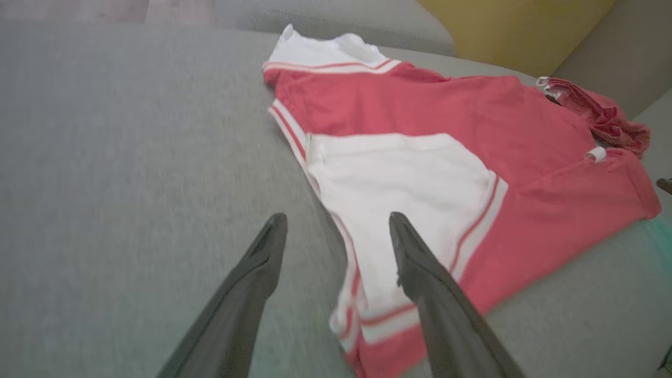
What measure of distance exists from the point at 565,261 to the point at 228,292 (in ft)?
0.82

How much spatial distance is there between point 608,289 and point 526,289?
4.15 inches

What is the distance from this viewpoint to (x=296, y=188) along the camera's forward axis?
0.532ft

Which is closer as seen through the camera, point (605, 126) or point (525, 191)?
point (525, 191)

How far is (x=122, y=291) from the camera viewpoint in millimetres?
109

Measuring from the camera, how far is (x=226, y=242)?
0.434ft

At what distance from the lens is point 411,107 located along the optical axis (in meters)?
0.24

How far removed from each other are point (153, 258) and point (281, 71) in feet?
0.57

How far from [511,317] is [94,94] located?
313mm

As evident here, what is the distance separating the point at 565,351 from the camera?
16.2cm

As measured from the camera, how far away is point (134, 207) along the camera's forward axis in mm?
129

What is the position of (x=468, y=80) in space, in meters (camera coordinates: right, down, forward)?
(0.162, -0.148, 0.309)

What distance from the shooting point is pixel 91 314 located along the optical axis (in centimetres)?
10.1

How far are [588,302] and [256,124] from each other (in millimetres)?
289

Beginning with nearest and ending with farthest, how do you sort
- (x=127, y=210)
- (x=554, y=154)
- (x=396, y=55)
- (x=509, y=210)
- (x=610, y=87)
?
(x=127, y=210) → (x=509, y=210) → (x=554, y=154) → (x=396, y=55) → (x=610, y=87)

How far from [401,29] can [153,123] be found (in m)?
0.59

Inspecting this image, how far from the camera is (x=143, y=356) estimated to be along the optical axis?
10.0 cm

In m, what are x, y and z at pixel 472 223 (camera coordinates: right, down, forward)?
(0.089, 0.016, 0.166)

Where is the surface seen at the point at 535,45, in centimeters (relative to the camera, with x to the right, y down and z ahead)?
(51.5, -39.8, 63.2)

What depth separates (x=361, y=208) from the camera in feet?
0.51

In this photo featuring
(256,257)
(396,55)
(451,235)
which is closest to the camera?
(256,257)

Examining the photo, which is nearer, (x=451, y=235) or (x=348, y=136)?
(x=451, y=235)

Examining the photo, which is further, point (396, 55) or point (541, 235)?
point (396, 55)
